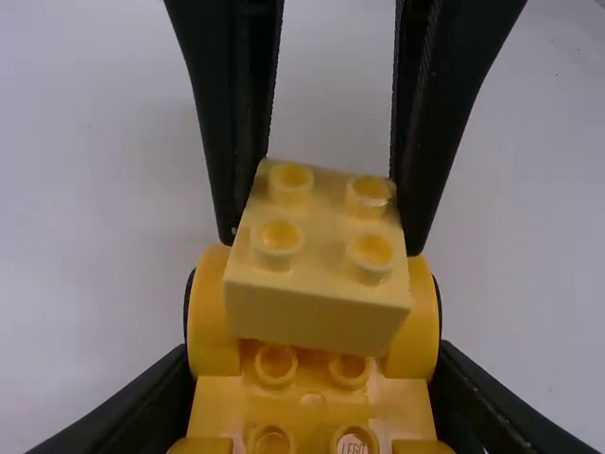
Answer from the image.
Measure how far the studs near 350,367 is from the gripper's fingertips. around 1.9 cm
